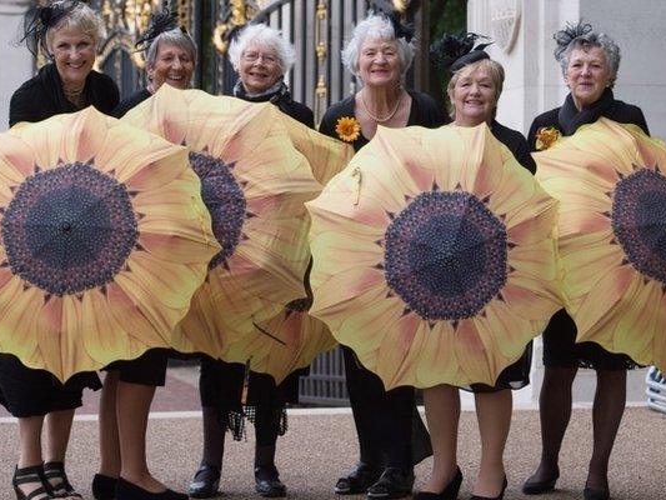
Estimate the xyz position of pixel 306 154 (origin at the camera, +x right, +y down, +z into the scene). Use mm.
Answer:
(-94, -343, 9294)

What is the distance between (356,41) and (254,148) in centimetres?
118

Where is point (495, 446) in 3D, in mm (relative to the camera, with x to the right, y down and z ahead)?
(552, 669, 8799)

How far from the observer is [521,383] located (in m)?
8.95

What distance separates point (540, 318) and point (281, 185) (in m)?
0.99

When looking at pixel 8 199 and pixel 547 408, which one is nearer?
pixel 8 199

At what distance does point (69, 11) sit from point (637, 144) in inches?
82.4

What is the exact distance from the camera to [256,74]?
9796 mm

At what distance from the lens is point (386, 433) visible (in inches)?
383

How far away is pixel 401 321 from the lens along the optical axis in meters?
8.18

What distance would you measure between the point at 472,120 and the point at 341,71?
7028mm

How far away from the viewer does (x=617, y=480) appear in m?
10.3

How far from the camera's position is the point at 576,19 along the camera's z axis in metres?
13.8

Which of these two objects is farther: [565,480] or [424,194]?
[565,480]

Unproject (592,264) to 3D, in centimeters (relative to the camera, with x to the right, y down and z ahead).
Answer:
(85, 5, 849)

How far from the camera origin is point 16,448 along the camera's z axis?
11.6 m

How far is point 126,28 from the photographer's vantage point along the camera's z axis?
2289cm

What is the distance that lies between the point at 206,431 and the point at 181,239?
189 cm

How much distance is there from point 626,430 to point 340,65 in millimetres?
4445

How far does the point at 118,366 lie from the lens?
350 inches
